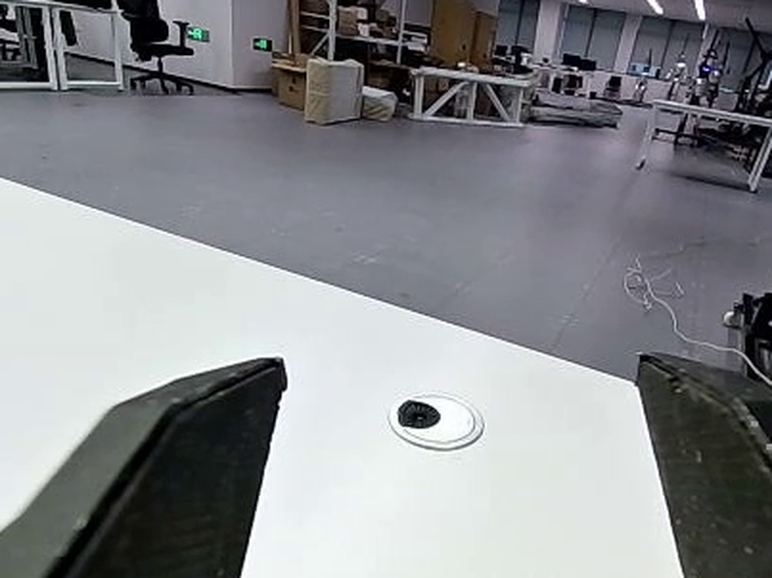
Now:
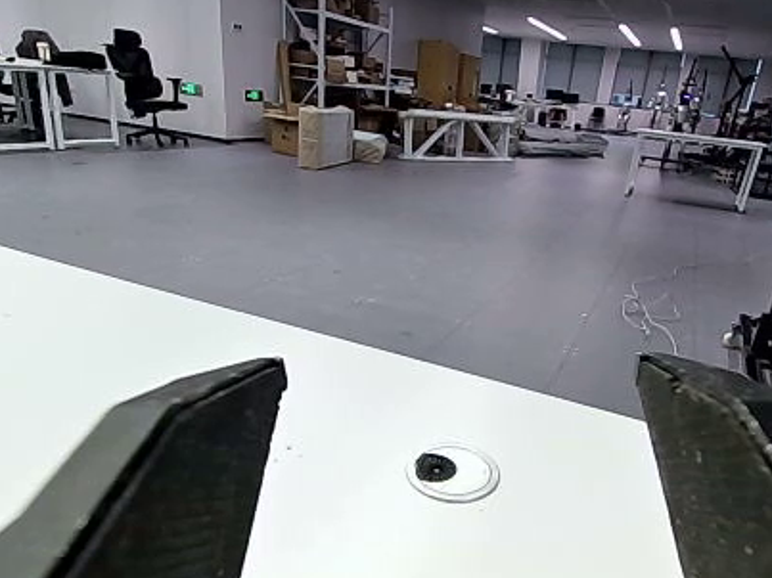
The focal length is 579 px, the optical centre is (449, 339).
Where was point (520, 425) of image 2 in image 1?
[510, 381]
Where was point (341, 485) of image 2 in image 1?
[326, 428]
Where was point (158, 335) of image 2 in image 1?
[148, 274]
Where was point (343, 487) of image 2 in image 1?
[328, 430]
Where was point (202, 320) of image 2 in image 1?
[194, 261]
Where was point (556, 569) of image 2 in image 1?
[536, 520]
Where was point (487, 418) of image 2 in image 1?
[478, 372]
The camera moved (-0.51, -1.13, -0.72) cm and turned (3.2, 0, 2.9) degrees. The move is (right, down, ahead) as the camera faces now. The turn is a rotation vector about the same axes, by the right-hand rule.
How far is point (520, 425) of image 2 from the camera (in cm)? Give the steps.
In image 1: (510, 381)
Lens distortion: small
Without the rotation = (510, 381) rotated by (-3.2, 0, -2.9) degrees = (513, 410)
Disparity in y = 410 - 425 = -15 px
Pixels from centre = 410 - 339 = 71 px
Depth = (focal length × move down - pixels from centre × move ahead) / disparity = (579 × (-1.13) - 71 × (-0.72)) / (-15) = (-654.27 - (-51.12)) / (-15) = -603.15 / (-15) = 40.2 cm
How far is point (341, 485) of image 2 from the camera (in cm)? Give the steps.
In image 1: (326, 428)
Lens distortion: small
Without the rotation = (326, 428) rotated by (-3.2, 0, -2.9) degrees = (330, 468)
Disparity in y = 468 - 485 = -17 px
Pixels from centre = 468 - 339 = 129 px
Depth = (focal length × move down - pixels from centre × move ahead) / disparity = (579 × (-1.13) - 129 × (-0.72)) / (-17) = (-654.27 - (-92.88)) / (-17) = -561.39 / (-17) = 33.0 cm
